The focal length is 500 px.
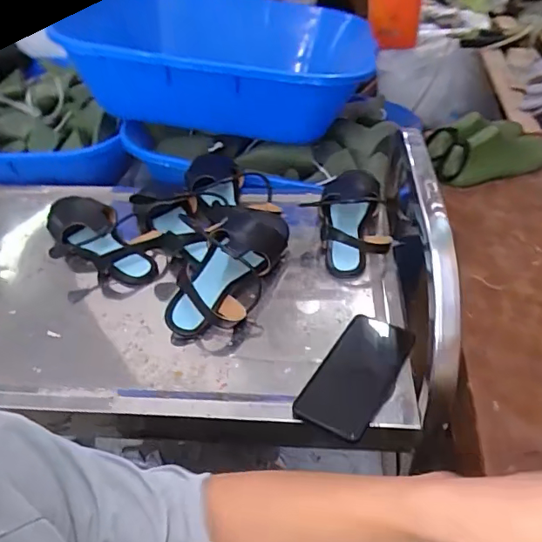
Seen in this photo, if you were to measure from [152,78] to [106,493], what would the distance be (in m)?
0.847

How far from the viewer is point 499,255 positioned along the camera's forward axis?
0.767 metres

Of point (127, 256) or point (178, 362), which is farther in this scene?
point (127, 256)

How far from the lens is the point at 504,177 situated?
917mm

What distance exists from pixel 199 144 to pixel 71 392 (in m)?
0.678

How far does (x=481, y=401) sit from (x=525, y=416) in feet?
0.149

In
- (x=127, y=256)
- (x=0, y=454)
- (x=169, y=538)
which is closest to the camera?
(x=0, y=454)

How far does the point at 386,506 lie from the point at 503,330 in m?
0.391

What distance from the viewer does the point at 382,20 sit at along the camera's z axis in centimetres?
210.6

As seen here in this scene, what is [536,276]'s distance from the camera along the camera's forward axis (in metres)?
0.725

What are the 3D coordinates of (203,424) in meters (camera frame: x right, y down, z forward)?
(-0.072, 0.164, 0.538)

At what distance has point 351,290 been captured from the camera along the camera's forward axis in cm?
67.4

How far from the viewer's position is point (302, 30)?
4.564 feet

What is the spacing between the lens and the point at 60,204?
0.849 metres

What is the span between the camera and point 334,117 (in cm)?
103.6

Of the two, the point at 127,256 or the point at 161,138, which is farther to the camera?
the point at 161,138

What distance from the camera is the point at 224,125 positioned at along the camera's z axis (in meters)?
1.052

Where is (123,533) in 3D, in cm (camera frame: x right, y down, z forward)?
(-9.5, 17.0, 32.6)

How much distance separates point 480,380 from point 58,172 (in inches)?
35.99

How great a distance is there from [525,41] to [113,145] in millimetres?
1140

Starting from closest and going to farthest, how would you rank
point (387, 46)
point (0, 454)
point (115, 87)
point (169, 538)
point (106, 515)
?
point (0, 454)
point (106, 515)
point (169, 538)
point (115, 87)
point (387, 46)

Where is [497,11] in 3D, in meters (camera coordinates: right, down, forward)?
(0.834, -0.956, 1.859)

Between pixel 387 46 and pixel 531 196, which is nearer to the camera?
pixel 531 196
